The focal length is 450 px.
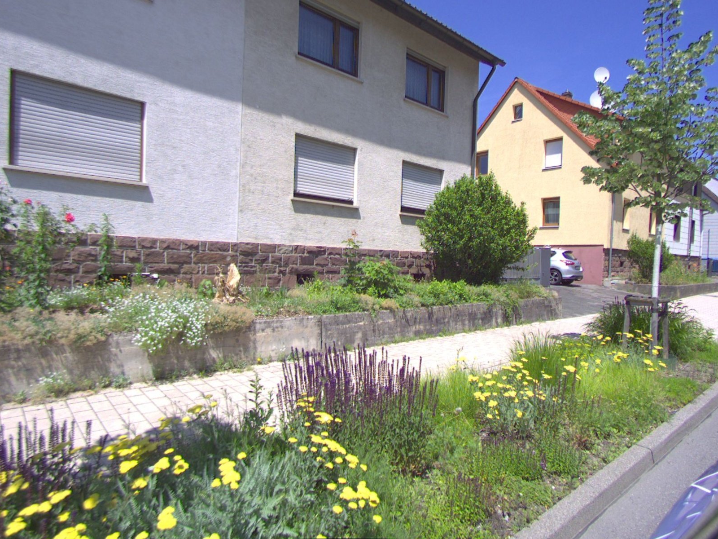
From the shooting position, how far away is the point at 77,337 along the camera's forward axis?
14.0 ft

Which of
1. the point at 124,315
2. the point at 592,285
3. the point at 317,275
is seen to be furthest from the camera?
the point at 592,285

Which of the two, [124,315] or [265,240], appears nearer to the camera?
[124,315]

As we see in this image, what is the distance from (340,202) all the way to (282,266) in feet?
6.50

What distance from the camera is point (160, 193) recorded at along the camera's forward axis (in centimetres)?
745

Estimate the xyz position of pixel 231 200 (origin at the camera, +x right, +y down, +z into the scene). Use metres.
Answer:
(-2.39, -1.25, 8.32)

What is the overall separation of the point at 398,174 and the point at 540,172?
14213mm

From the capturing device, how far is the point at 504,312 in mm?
9481

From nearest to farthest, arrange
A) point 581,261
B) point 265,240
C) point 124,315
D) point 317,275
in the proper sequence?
point 124,315
point 265,240
point 317,275
point 581,261

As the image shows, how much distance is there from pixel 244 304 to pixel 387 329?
2.36 m

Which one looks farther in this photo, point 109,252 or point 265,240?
point 265,240

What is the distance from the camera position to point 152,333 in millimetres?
4542

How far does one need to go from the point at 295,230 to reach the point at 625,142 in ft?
19.6

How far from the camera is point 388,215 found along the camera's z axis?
11.1 meters

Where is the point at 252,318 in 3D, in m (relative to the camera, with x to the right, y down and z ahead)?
(-1.33, 0.59, 5.51)

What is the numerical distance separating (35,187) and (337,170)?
226 inches

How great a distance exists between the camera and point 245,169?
8.47 metres

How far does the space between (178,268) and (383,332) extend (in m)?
3.68

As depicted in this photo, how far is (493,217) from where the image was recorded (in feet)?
34.3

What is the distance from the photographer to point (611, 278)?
20.4 metres

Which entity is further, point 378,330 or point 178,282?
point 178,282

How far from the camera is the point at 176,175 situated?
7612 millimetres

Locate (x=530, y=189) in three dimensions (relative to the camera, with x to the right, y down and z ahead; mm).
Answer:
(8769, -3912, 22982)
